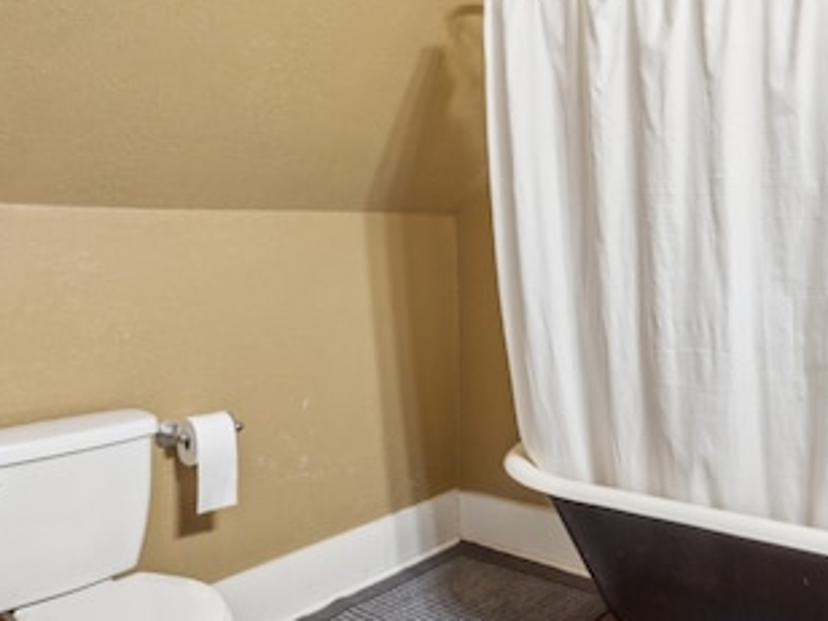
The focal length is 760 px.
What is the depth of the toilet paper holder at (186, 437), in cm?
202.0
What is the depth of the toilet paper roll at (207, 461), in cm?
202.3
